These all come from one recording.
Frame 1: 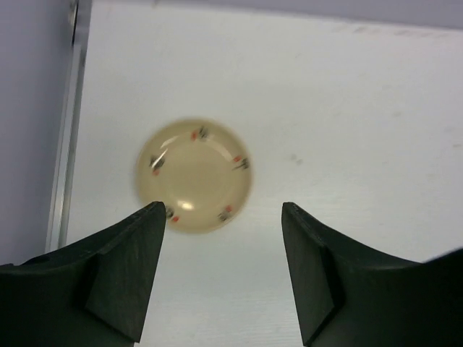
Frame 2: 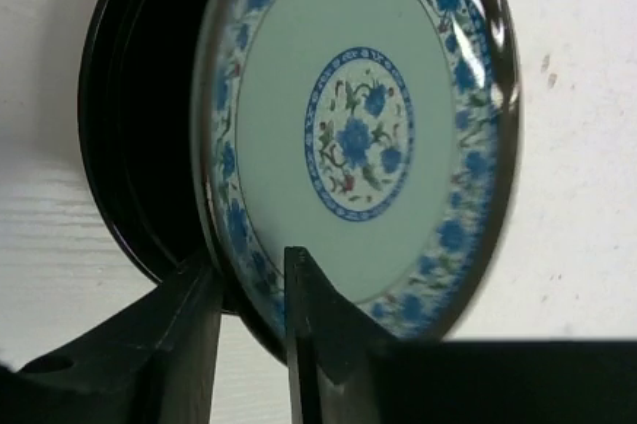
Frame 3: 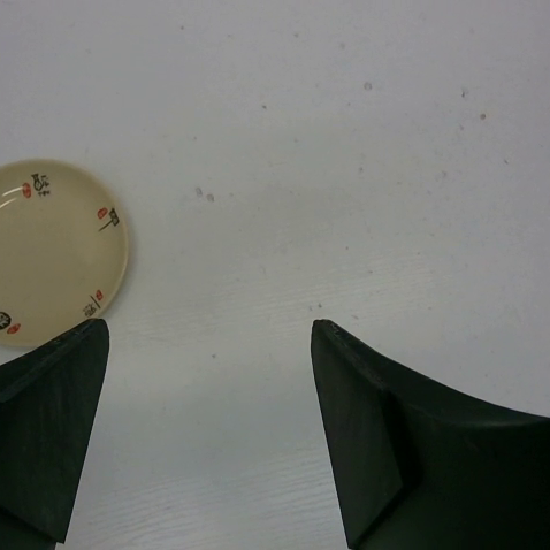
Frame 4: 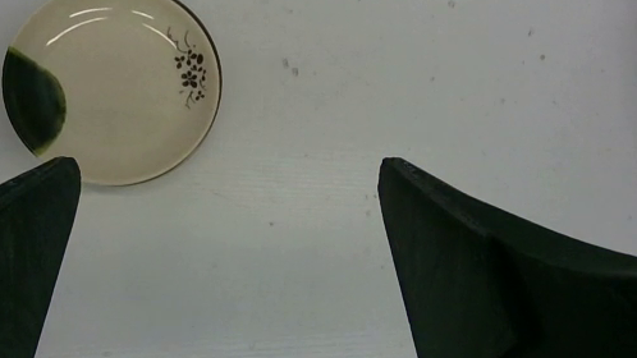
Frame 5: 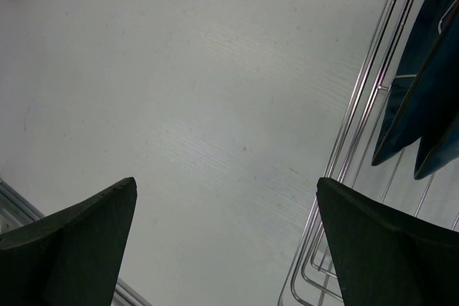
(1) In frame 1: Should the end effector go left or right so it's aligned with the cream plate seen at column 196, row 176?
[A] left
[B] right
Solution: A
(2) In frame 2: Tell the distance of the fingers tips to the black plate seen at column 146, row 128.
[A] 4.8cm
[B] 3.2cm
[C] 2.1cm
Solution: A
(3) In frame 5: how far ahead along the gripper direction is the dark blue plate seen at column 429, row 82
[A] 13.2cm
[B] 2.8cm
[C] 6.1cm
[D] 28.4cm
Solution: C
